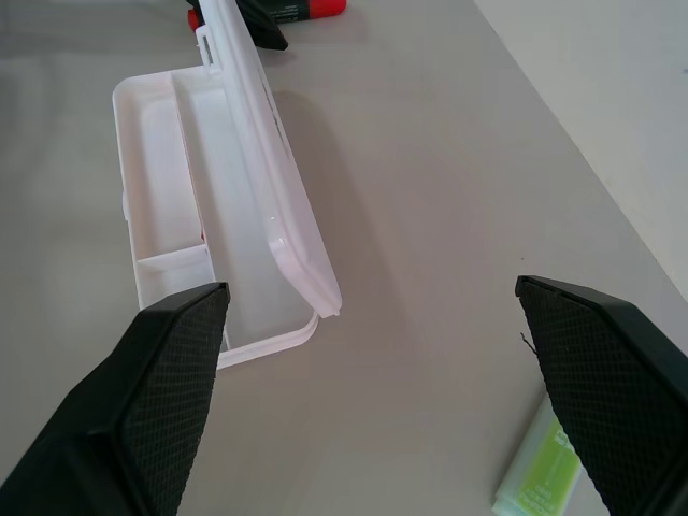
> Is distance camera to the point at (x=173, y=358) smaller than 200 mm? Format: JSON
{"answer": true}
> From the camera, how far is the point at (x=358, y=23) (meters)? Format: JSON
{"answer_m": 0.327}
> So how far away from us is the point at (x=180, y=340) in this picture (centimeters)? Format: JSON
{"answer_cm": 7.3}
